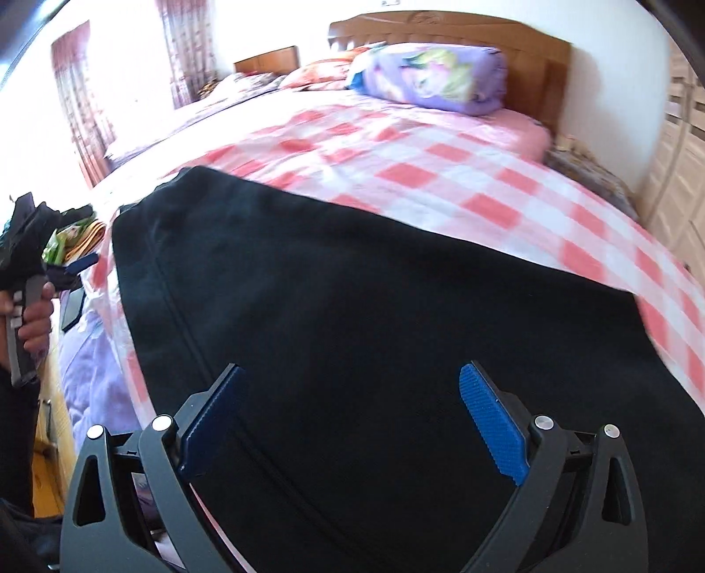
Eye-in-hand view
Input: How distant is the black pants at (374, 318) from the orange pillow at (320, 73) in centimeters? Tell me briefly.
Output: Estimated: 167 centimeters.
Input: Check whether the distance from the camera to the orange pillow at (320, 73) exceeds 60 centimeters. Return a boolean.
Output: true
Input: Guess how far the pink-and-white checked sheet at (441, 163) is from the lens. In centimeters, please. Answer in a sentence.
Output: That's 33 centimeters.
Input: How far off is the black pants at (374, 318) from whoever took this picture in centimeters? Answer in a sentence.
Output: The depth is 17 centimeters.
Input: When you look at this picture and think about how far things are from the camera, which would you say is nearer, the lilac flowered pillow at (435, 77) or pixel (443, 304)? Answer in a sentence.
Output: Pixel (443, 304) is the nearer one.
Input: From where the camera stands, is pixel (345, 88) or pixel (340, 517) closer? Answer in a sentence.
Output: It's pixel (340, 517).
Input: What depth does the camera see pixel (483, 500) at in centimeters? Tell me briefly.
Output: Close to 10 centimeters.
